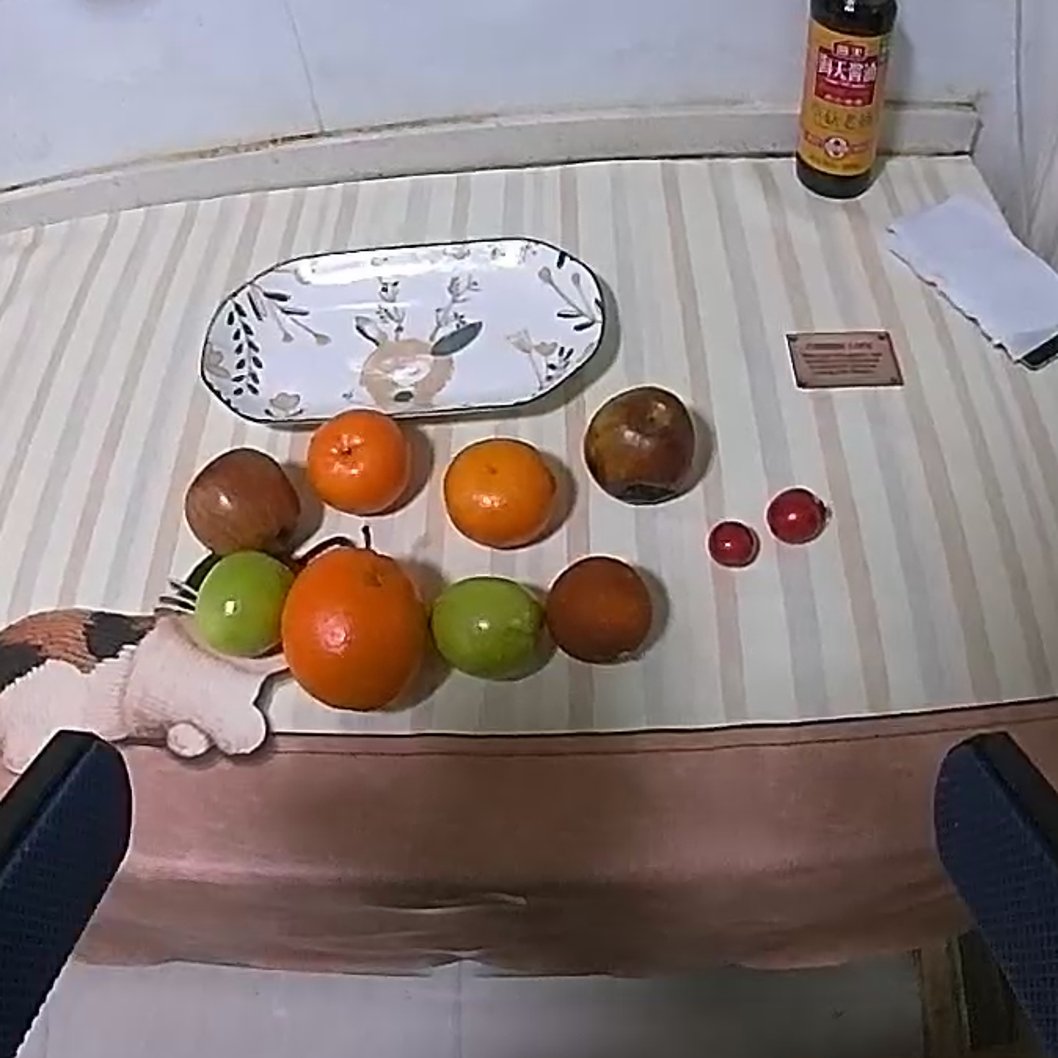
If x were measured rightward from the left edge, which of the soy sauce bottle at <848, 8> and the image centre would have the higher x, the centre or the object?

the object

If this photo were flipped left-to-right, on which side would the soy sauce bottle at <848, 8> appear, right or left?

left

